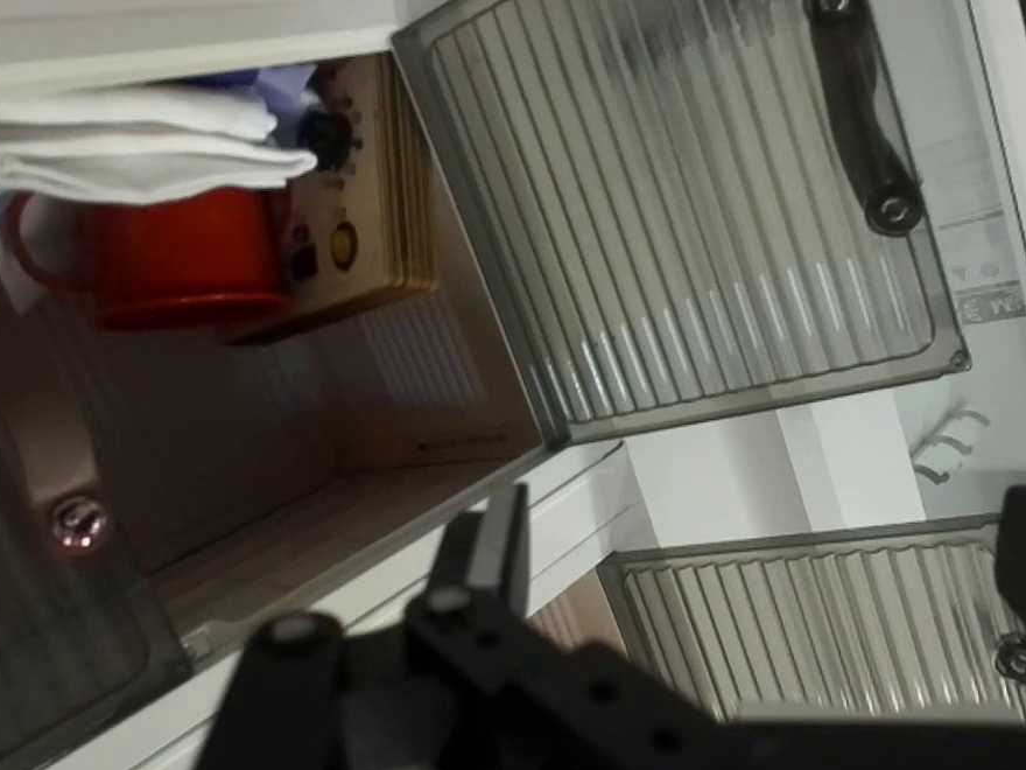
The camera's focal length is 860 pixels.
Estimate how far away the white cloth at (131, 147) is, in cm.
32.2
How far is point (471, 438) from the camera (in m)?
0.53
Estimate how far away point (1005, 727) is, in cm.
9.6
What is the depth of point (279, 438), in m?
0.59
